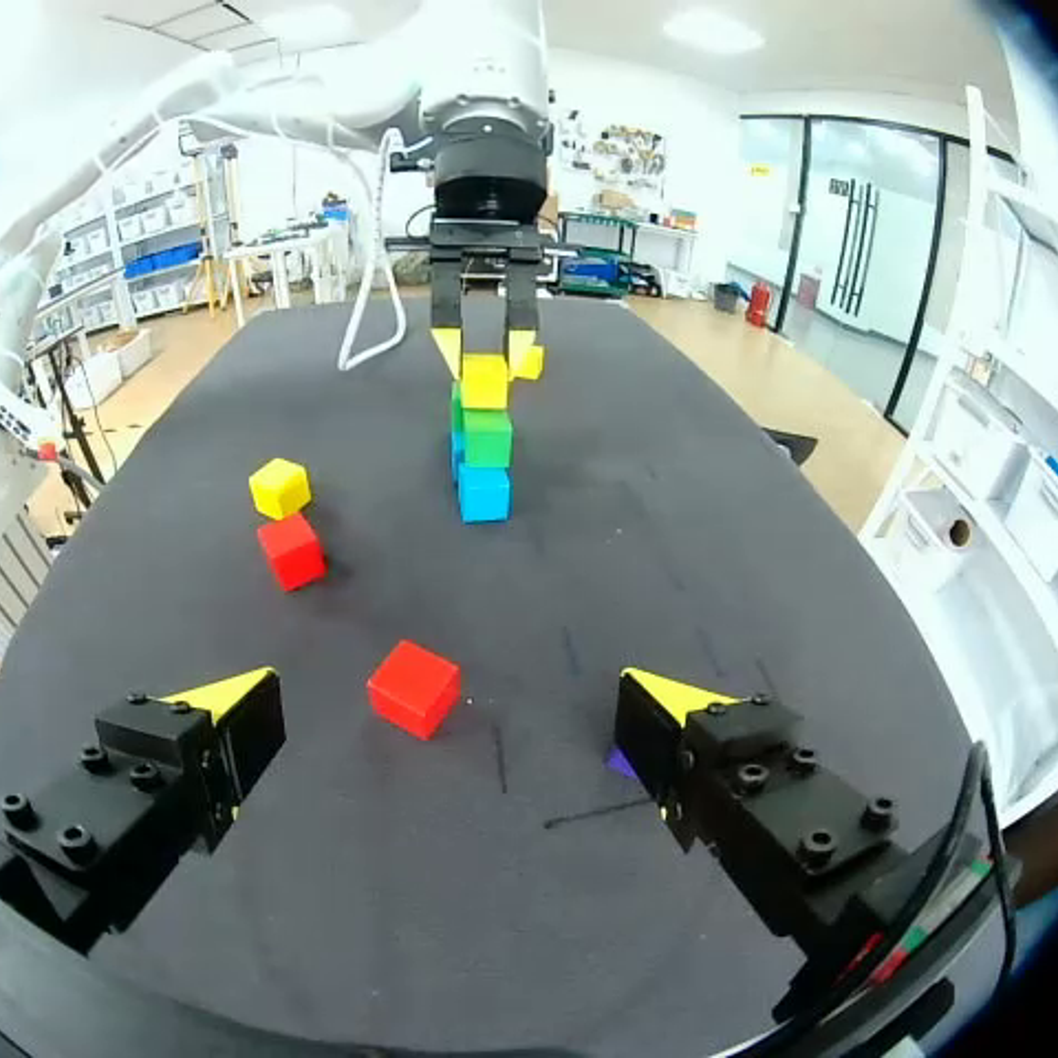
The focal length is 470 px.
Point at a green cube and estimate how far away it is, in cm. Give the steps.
Pixel: (488, 430)
Opposite edges: (488, 411), (488, 466)
Apparent size = 466 - 411 = 55 px
Physical size ~ 3.7 cm
Depth = focal length * physical size / apparent size = 470 * 3.7 / 55 = 31.6 cm
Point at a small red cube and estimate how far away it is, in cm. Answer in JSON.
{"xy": [292, 549], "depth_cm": 25.1}
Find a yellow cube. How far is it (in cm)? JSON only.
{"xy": [283, 483], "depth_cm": 29.9}
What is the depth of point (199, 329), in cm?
333.8
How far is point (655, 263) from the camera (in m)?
4.005
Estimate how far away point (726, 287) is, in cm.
375.1
